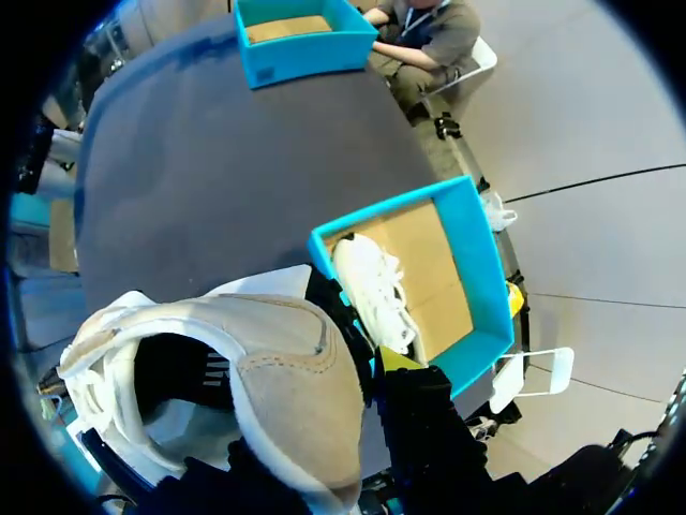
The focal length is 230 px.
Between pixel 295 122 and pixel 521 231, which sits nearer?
pixel 295 122

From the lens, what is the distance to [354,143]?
0.44 metres

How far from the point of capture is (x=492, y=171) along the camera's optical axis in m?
1.32

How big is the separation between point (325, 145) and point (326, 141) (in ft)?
0.04

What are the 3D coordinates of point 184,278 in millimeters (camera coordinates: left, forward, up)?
(338, 345, -28)

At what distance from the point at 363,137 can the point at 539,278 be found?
5.671 ft

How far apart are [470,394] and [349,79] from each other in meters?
0.95

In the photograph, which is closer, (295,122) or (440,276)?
(295,122)

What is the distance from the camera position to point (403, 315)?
1.185ft

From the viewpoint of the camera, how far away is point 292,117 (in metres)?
0.40

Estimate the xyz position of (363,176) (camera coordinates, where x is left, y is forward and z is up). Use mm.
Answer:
(-11, 447, 182)

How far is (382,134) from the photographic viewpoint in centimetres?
46.0

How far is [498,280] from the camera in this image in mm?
389

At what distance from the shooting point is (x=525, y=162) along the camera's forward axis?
3.370ft

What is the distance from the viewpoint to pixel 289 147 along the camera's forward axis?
404mm

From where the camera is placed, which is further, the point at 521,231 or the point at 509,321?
the point at 521,231

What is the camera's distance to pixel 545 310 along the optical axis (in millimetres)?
1398

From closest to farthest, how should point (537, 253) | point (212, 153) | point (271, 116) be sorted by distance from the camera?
point (212, 153) → point (271, 116) → point (537, 253)

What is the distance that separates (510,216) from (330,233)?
1.41 metres

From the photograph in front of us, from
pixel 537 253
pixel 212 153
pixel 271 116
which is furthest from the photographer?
pixel 537 253

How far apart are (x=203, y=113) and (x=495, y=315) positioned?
2.682 feet

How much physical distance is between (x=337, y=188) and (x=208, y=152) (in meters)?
0.29

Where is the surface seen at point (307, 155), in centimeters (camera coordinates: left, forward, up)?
(10.4, 41.4, 22.1)
